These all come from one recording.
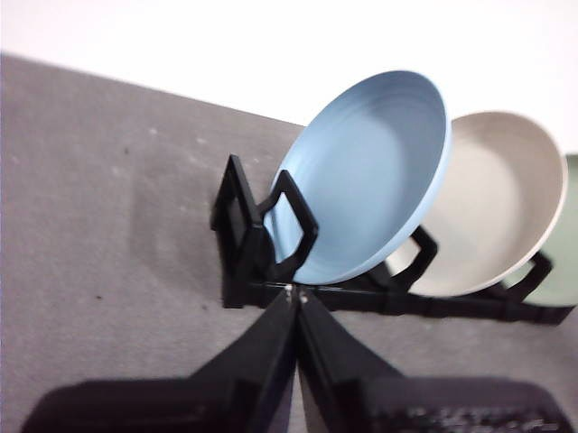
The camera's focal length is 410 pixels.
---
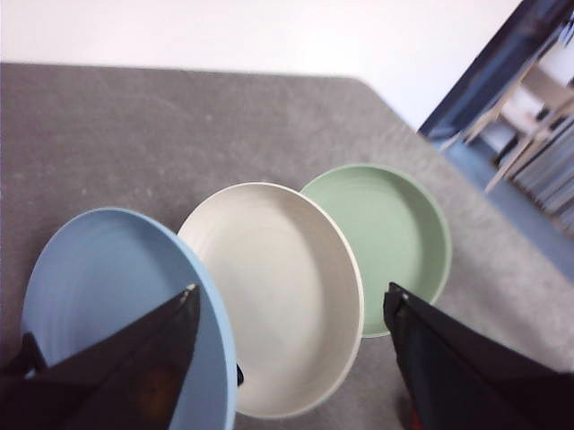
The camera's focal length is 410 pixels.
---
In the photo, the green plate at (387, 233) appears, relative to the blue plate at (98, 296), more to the right.
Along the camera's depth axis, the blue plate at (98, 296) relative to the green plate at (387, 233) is closer.
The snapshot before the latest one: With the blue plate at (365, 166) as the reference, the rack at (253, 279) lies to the left in the picture.
